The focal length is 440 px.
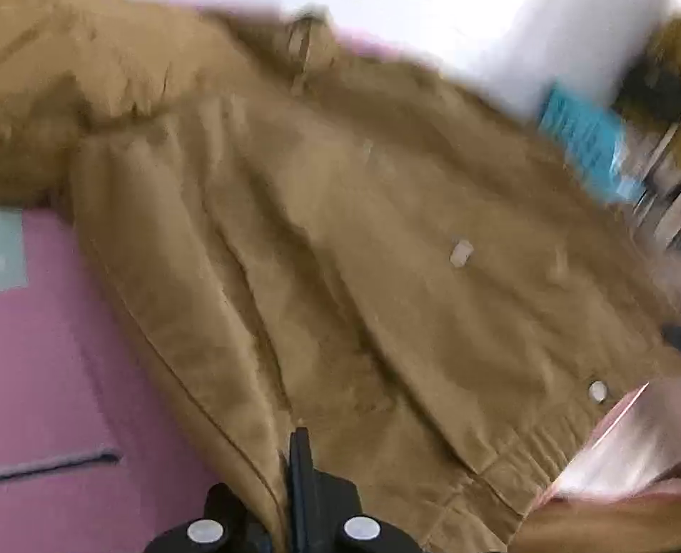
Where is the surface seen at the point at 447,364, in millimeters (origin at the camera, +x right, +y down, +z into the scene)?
(52, 41, 205)

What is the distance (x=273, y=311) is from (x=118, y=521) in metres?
0.11

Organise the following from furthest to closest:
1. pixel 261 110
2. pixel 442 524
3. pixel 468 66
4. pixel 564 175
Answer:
pixel 468 66 > pixel 564 175 > pixel 261 110 > pixel 442 524

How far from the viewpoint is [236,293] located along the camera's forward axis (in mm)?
185

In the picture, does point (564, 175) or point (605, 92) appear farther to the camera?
point (605, 92)

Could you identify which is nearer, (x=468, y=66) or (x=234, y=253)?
(x=234, y=253)

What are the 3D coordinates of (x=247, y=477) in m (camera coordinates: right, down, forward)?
(-0.021, 0.046, 0.093)

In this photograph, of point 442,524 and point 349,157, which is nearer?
point 442,524

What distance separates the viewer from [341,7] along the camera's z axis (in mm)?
566

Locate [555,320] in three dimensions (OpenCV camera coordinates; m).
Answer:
(0.147, 0.025, 0.274)

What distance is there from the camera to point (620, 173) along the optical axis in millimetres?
833

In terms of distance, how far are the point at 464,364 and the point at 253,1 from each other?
53.0 centimetres

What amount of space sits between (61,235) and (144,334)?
0.358 feet

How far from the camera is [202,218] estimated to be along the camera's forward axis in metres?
0.21

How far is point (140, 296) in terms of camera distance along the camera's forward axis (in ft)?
0.51

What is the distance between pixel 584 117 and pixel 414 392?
952 millimetres

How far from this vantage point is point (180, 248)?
17.3 centimetres

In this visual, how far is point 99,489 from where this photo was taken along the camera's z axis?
0.13 m

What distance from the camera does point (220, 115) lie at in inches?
11.03

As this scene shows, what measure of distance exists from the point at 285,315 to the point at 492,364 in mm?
113

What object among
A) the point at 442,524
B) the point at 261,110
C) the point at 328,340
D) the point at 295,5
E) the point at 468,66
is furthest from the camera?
the point at 468,66

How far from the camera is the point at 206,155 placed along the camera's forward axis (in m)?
0.24

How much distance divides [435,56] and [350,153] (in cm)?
51.6
